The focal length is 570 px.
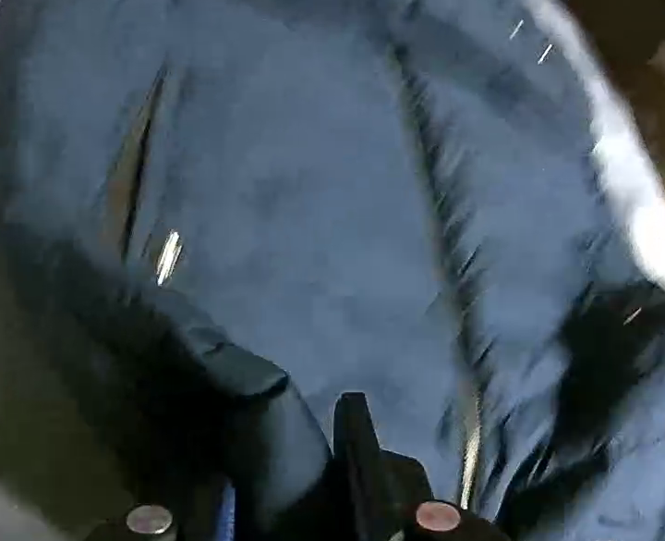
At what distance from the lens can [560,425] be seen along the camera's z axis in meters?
0.28

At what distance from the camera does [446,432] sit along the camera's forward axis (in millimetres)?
251

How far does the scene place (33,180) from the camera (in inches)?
7.02

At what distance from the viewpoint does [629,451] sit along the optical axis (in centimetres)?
24.7

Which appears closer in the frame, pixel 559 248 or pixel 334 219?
pixel 334 219

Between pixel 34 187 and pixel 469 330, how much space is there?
21.7cm

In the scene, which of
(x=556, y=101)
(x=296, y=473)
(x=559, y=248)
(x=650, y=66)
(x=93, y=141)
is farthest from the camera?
(x=650, y=66)

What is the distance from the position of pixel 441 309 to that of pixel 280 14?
0.643ft

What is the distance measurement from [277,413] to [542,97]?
41.9cm

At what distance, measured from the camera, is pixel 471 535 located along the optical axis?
0.253 ft

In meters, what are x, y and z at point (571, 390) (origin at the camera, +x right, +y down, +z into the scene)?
(0.136, 0.067, 0.297)

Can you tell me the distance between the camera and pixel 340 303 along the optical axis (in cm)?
24.6

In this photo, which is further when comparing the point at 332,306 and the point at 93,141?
the point at 332,306

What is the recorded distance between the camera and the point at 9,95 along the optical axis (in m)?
0.19

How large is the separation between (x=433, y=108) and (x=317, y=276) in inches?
6.86

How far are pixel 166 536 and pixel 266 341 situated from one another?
0.14m

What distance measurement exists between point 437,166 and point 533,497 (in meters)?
0.19

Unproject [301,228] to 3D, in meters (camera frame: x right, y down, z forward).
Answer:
(-0.013, -0.018, 0.248)

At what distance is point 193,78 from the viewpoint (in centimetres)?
24.6

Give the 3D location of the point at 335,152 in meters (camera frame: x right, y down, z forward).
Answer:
(0.002, -0.060, 0.285)

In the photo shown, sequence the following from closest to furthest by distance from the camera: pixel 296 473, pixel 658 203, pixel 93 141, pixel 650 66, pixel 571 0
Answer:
pixel 296 473, pixel 93 141, pixel 658 203, pixel 650 66, pixel 571 0

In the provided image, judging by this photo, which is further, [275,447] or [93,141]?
[93,141]

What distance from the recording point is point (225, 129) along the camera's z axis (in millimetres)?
243
